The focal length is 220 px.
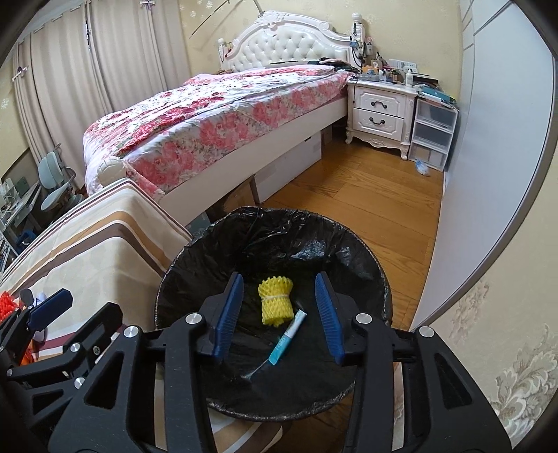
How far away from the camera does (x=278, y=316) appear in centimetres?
29.4

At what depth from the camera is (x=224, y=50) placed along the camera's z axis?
2074 millimetres

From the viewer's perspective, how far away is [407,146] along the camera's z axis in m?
1.344

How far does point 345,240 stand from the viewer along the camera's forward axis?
0.266 metres

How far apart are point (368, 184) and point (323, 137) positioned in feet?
1.856

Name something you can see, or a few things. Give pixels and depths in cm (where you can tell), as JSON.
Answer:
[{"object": "white nightstand", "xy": [378, 112], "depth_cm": 130.5}, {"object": "yellow foam net", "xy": [276, 301]}, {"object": "teal tube", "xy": [288, 336], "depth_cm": 28.4}, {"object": "black bag", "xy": [209, 240], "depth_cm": 29.4}, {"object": "grey wall panel", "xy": [495, 174]}]

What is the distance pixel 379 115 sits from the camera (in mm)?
1318

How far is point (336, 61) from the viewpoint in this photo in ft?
4.338

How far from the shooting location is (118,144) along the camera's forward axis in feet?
1.796

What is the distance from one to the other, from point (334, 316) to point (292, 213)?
23.0 centimetres

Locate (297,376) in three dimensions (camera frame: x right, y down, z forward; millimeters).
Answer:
(22, 187, 217)

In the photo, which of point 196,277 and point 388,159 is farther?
point 388,159

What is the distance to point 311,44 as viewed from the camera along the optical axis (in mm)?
1482

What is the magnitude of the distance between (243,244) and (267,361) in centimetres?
18.2

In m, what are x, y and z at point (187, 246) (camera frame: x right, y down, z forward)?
(-0.127, 0.030, 0.277)

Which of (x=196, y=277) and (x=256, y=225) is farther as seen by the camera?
(x=256, y=225)

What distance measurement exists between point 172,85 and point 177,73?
0.211m

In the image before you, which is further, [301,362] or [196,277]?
[196,277]
